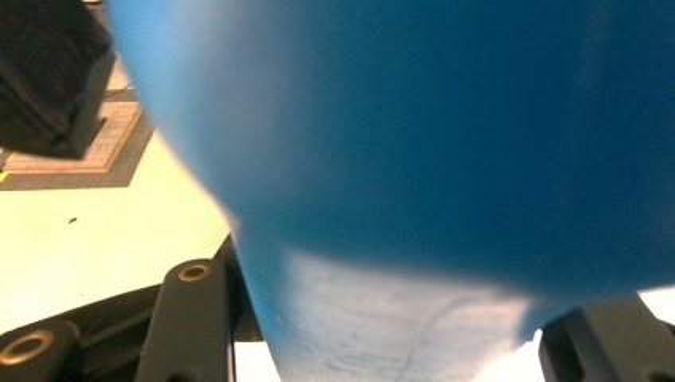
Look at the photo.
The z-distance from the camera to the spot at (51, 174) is 49.6 inches.
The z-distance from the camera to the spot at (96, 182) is 48.4 inches.
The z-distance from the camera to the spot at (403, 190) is 1.8 inches.
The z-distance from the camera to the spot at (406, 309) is 2.4 inches.
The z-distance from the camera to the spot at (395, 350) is 2.8 inches.
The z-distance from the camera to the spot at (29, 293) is 38.0 inches.
